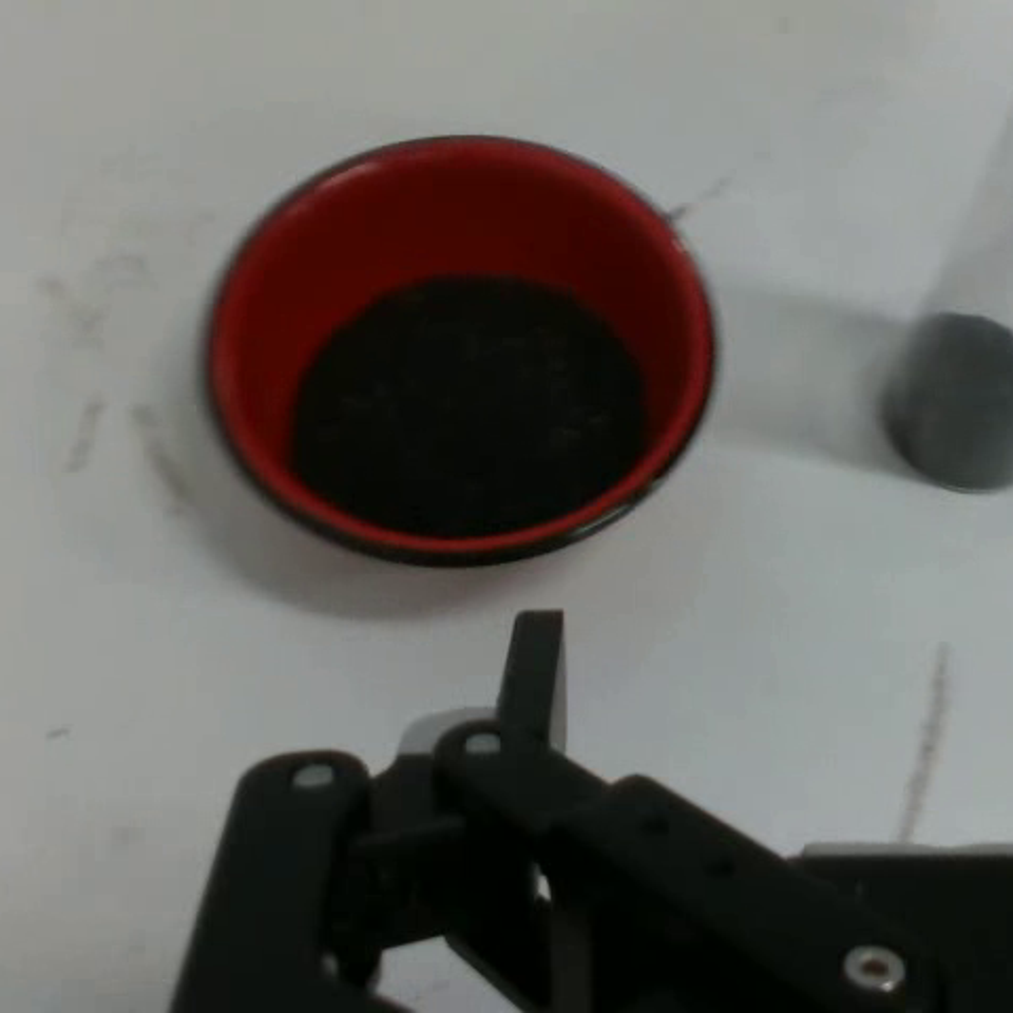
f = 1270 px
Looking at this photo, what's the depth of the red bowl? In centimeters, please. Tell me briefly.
41.9cm.
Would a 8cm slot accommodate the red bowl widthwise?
no
